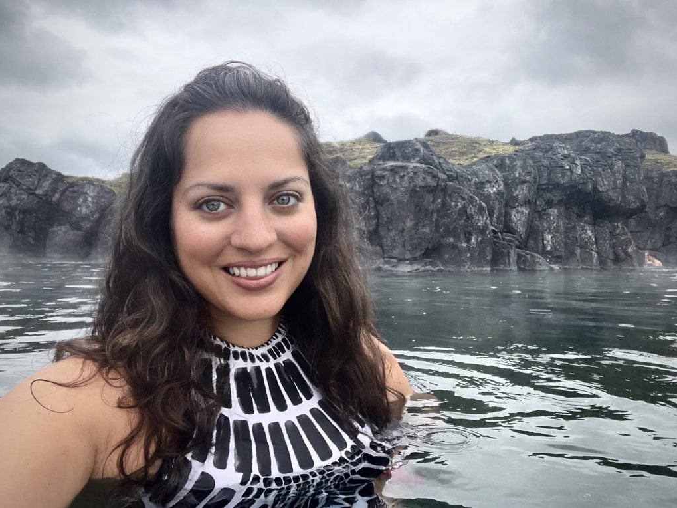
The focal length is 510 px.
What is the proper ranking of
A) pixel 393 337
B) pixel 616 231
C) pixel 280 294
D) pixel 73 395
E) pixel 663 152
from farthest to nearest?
pixel 663 152, pixel 616 231, pixel 393 337, pixel 280 294, pixel 73 395

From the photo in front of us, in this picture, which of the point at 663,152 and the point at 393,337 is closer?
the point at 393,337

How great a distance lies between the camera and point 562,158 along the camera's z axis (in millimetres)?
37051

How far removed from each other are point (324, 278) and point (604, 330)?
17.0 ft

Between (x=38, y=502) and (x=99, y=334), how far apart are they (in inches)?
26.8

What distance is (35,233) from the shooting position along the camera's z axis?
3179cm

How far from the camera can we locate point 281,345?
213 cm

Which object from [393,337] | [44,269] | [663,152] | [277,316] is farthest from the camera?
[663,152]

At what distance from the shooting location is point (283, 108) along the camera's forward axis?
2035 mm

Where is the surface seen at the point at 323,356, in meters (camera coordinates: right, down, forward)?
(-0.06, 0.43, 2.16)

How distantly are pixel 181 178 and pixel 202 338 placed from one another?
589mm

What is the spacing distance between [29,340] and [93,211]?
29.6 meters

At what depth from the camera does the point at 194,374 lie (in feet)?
5.81

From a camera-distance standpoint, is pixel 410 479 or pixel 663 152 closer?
pixel 410 479

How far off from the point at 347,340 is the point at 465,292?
10.1 metres

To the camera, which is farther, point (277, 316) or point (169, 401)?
point (277, 316)

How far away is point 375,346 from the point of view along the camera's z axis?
2.44 metres

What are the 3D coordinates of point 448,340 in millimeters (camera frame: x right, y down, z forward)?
(1211, 952, 5605)

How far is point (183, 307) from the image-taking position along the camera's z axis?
1.85 meters

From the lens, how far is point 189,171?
1819 millimetres

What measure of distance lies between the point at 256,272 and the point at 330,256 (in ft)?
1.97

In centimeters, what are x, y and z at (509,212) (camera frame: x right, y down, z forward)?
(1123, -273, 3355)

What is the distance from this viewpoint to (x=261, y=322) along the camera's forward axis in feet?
6.71
